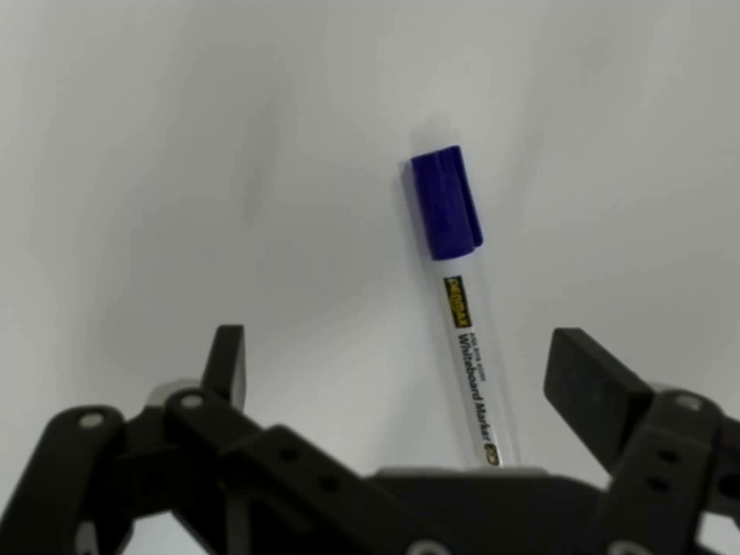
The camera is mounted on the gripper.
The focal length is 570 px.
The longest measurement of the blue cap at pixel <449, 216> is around 38 mm.
